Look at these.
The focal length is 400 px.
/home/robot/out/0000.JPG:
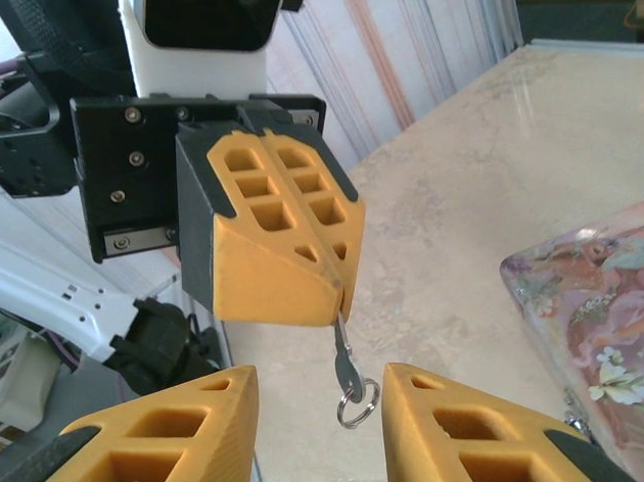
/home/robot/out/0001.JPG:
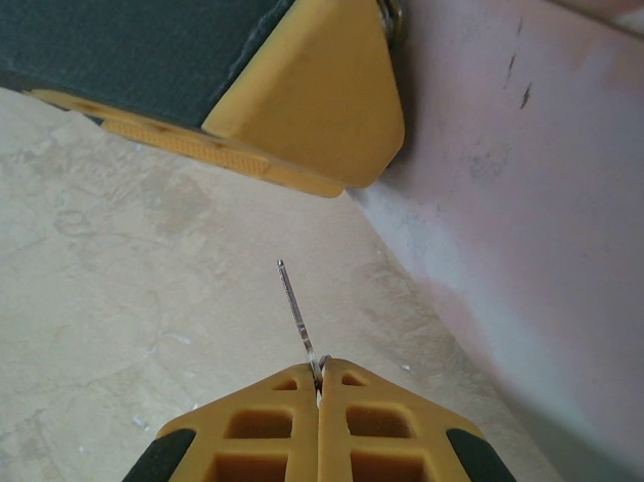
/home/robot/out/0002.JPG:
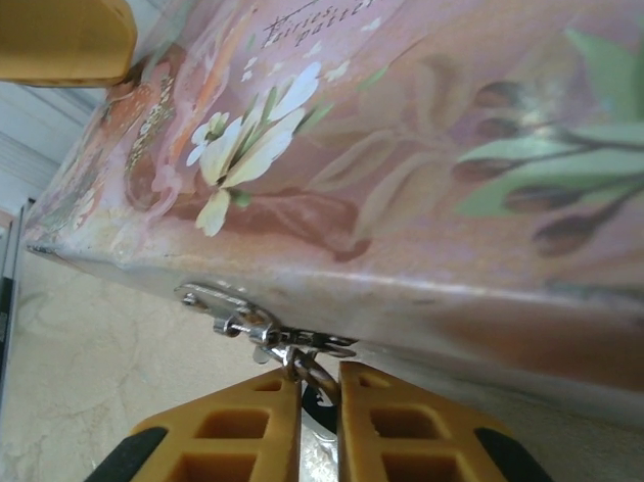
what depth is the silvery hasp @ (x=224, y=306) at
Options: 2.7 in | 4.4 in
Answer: 2.7 in
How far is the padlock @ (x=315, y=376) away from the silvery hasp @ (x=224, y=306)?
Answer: 1.0 in
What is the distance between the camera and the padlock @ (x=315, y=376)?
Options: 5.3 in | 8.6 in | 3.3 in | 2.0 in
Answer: 3.3 in
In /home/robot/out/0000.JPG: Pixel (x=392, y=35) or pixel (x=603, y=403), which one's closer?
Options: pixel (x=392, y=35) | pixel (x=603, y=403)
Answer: pixel (x=603, y=403)
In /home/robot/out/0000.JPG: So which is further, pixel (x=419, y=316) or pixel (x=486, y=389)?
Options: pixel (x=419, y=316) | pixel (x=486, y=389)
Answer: pixel (x=419, y=316)
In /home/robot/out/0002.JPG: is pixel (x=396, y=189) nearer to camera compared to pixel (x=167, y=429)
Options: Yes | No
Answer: Yes
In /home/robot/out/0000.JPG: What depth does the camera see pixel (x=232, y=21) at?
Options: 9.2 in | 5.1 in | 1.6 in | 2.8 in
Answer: 5.1 in
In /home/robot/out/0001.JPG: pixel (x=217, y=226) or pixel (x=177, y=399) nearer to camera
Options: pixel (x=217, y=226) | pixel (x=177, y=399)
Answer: pixel (x=177, y=399)
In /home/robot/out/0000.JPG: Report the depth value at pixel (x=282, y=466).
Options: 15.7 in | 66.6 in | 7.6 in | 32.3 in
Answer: 15.7 in
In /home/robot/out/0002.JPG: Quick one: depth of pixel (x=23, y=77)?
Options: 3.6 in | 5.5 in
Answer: 5.5 in
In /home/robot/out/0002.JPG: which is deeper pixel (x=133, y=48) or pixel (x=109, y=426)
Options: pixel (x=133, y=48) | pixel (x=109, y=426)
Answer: pixel (x=109, y=426)
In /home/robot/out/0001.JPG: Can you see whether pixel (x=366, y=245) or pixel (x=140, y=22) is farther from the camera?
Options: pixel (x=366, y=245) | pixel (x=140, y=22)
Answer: pixel (x=366, y=245)
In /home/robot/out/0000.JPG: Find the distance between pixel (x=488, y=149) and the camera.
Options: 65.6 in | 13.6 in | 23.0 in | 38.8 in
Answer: 23.0 in
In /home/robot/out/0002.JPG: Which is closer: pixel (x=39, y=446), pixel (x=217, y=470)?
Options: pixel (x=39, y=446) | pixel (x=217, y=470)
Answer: pixel (x=217, y=470)
